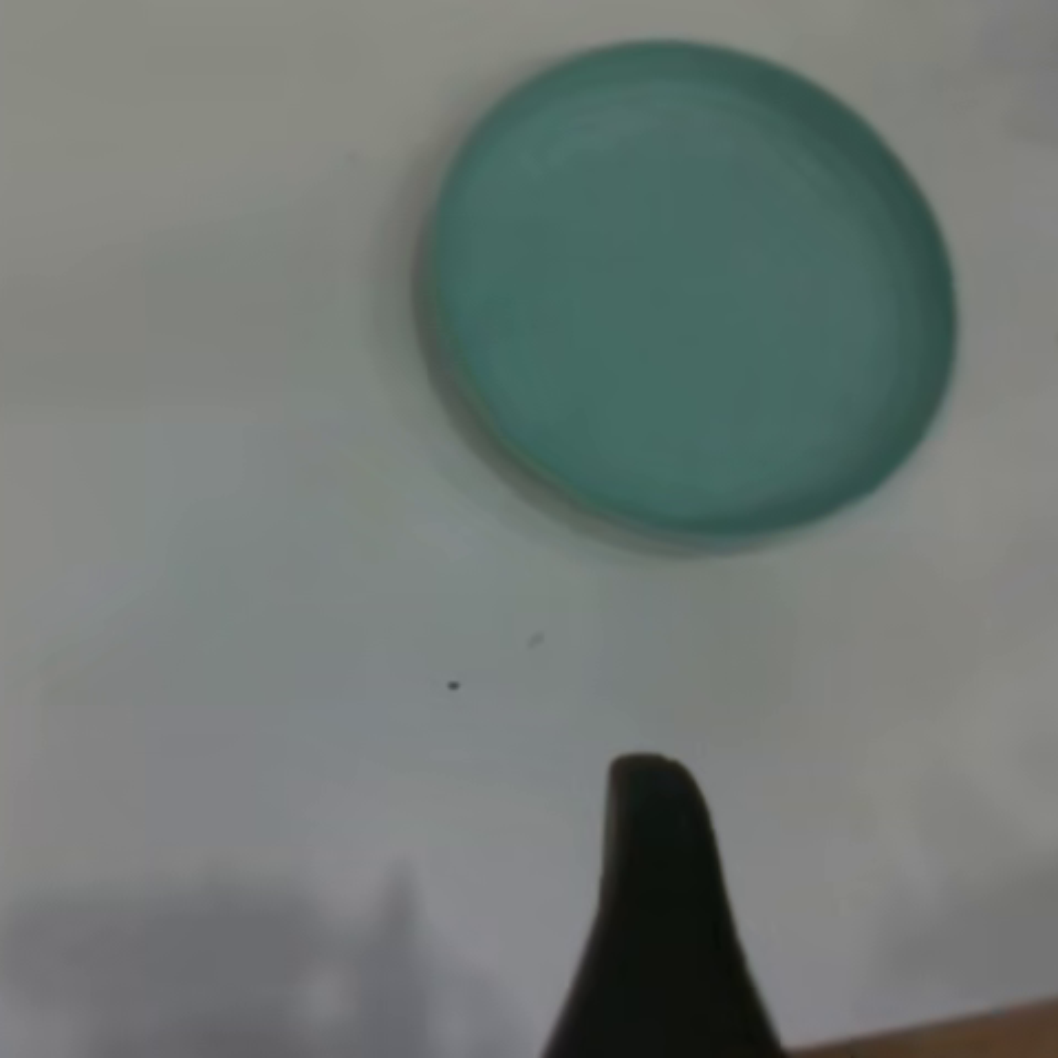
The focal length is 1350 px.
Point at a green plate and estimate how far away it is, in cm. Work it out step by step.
Location: (688, 289)
Opposite edges: (459, 150), (923, 435)
Apparent span = sqrt((923 - 459)^2 + (435 - 150)^2) = 545 px
Real span: about 20.3 cm
Depth = focal length * real span / apparent span = 1350 * 20.3 / 545 = 50.3 cm
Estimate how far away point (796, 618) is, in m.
0.492
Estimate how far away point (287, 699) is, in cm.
45.9
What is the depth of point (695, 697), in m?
0.480
